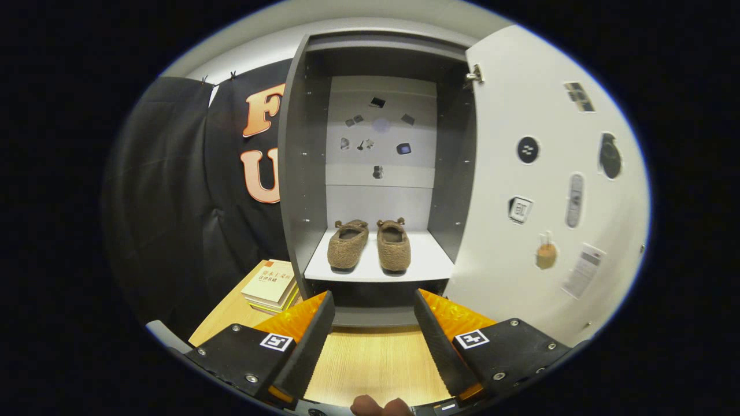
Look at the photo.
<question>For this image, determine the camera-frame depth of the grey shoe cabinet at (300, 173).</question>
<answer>35.3 centimetres</answer>
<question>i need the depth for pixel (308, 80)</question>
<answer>28.5 centimetres</answer>
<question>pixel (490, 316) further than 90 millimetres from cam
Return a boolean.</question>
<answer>true</answer>
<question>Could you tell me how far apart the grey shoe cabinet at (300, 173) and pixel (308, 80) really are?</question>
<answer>24.5 centimetres</answer>
